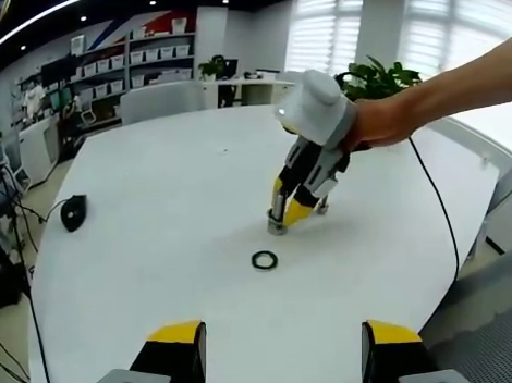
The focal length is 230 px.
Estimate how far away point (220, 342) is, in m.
0.212
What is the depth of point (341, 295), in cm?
27.2
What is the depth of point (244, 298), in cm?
25.7
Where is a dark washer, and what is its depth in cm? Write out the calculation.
Pixel: (266, 258)
Edge pixels: (251, 260), (278, 260)
Span in pixels = 278 - 251 = 27 px
Physical span ≈ 3.7 cm
Distance = focal length × physical span / span in pixels = 230 × 3.7 / 27 = 31.5 cm
